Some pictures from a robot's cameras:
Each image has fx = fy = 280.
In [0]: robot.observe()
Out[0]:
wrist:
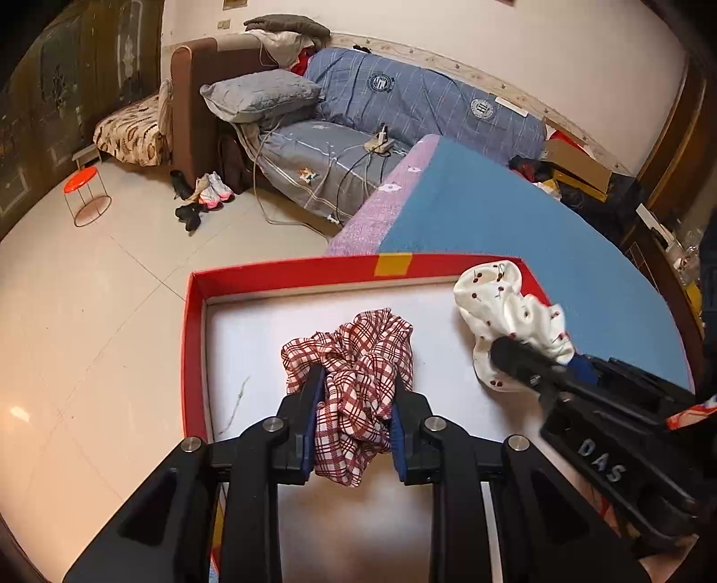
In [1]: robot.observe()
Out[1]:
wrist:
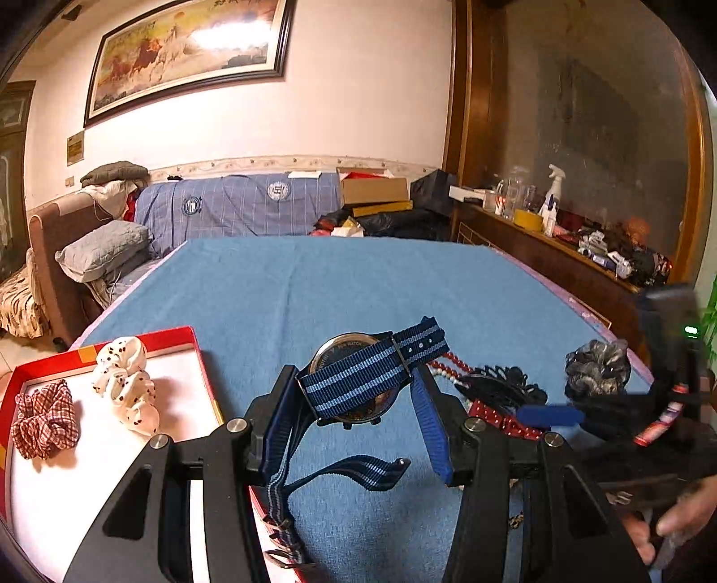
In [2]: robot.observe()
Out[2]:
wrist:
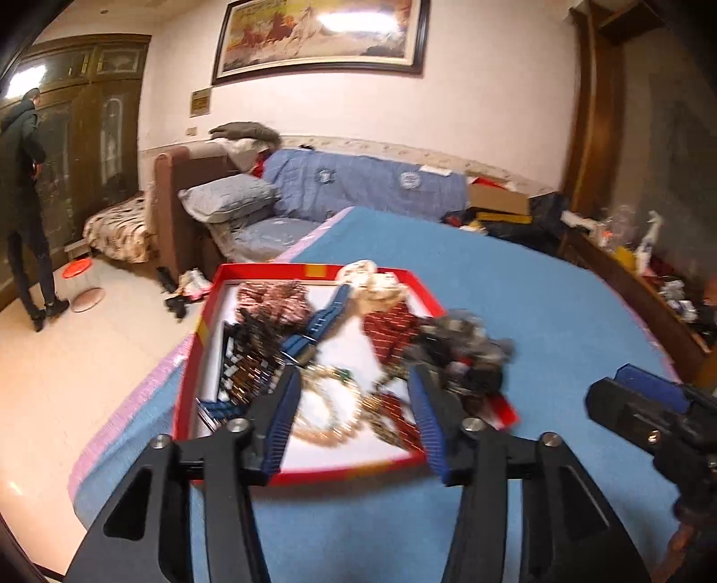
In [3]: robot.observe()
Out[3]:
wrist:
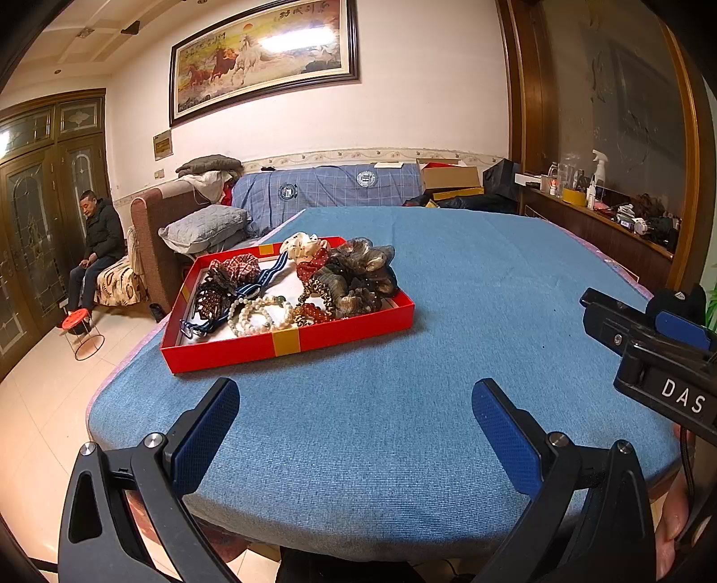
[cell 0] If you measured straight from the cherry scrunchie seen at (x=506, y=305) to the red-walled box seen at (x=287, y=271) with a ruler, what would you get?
about 12.8 cm
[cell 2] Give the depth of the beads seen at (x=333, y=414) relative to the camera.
about 20.6 cm
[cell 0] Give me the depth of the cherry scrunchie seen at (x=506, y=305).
about 14.0 cm
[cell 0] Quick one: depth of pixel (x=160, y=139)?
about 112.5 cm
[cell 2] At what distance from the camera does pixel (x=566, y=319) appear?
about 40.9 cm
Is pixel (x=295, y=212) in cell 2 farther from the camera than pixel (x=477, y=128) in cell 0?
yep
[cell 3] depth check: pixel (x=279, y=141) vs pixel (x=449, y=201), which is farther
pixel (x=279, y=141)
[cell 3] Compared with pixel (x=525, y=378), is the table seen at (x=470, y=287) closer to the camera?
nope
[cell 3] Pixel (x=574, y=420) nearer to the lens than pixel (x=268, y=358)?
yep
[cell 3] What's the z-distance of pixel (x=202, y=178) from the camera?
about 171.7 cm
